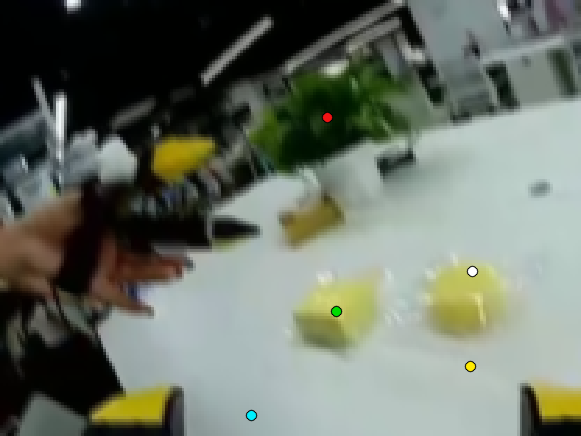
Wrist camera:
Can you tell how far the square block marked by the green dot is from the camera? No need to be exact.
42 cm
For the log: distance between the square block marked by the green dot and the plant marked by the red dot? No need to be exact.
48 cm
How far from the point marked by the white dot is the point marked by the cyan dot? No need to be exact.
29 cm
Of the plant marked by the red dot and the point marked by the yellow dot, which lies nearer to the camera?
The point marked by the yellow dot
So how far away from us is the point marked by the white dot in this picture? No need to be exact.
35 cm
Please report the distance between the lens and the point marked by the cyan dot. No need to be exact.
38 cm
